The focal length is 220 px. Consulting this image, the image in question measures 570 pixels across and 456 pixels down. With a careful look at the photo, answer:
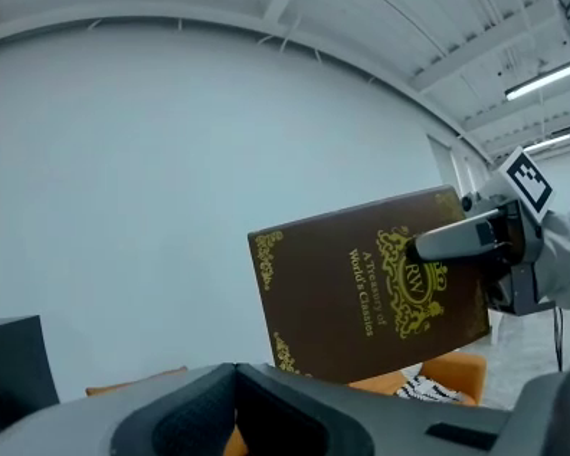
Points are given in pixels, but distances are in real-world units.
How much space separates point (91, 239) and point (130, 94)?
2.119 feet

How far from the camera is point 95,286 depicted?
510 millimetres

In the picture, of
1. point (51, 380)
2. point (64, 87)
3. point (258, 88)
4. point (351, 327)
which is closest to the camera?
point (351, 327)

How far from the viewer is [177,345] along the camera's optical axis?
0.612 metres

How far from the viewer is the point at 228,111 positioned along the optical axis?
36.43 inches

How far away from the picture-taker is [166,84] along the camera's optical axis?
0.804 meters

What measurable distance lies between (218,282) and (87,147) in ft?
2.371

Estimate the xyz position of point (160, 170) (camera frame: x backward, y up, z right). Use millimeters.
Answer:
(-718, 229, -451)

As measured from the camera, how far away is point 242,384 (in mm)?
84

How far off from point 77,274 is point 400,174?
1870mm

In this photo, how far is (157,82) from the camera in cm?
78.4

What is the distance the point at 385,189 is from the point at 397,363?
132.9 cm

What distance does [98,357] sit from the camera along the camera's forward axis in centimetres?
45.5

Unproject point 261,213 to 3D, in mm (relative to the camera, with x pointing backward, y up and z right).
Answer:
(-890, 60, -95)

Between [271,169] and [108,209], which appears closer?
[108,209]

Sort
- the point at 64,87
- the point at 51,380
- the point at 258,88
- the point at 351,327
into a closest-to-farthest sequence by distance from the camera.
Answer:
the point at 351,327 → the point at 51,380 → the point at 64,87 → the point at 258,88

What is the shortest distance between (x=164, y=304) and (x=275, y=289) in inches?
23.50

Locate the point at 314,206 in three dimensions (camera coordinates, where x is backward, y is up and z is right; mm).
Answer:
(-1040, 101, 138)

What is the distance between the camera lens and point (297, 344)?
0.206 meters

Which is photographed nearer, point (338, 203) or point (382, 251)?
point (382, 251)

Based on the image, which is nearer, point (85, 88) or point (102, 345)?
point (102, 345)

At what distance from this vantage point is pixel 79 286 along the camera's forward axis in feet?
1.572

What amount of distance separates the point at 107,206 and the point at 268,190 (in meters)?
0.634
